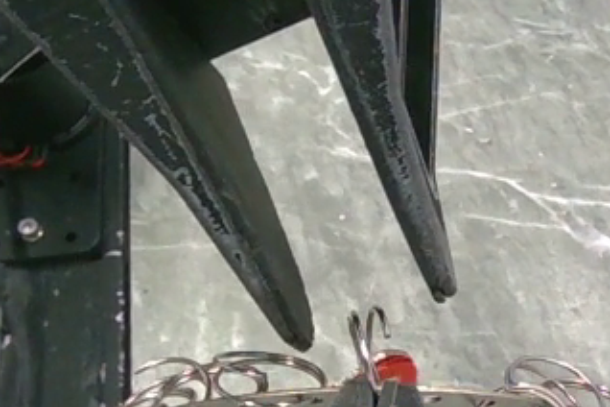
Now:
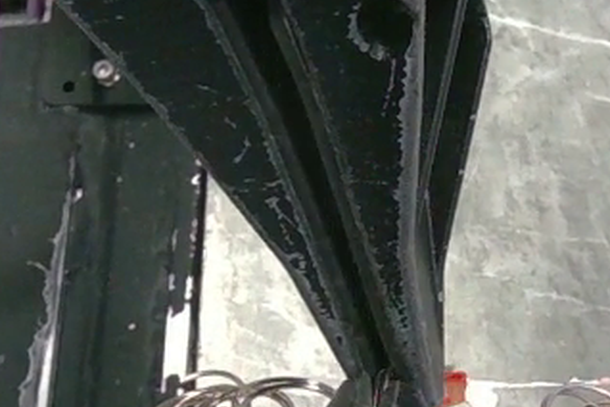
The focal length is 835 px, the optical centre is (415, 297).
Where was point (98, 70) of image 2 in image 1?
[22, 227]
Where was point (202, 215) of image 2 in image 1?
[128, 348]
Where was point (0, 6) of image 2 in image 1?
out of view
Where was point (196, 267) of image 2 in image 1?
[126, 395]
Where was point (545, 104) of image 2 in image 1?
hidden
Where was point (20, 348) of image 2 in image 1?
out of view
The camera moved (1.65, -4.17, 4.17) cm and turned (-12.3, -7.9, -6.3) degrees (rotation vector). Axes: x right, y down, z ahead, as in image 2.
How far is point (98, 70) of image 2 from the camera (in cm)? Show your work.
Same point in image 1: (22, 227)
Lens distortion: small
Without the rotation = (22, 227) rotated by (12.3, 7.9, 6.3) degrees = (160, 12)
Parallax in x = 160 - 98 = 62 px
Pixels from centre = 160 - 415 = -255 px
Depth = (focal length * move right - pixels from centre * move ahead) / parallax = (835 * 1.65 - (-255) * 4.17) / 62 = (1377.75 - (-1063.35)) / 62 = 2441.1 / 62 = 39.4 cm
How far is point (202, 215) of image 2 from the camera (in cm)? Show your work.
Same point in image 1: (128, 348)
Lens distortion: small
Without the rotation = (128, 348) rotated by (12.3, 7.9, 6.3) degrees = (255, 144)
Parallax in y = 144 - 215 = -71 px
Pixels from centre = 144 - 297 = -153 px
Depth = (focal length * move down - pixels from centre * move ahead) / parallax = (835 * (-4.17) - (-153) * 4.17) / (-71) = (-3481.95 - (-638.01)) / (-71) = -2843.94 / (-71) = 40.1 cm
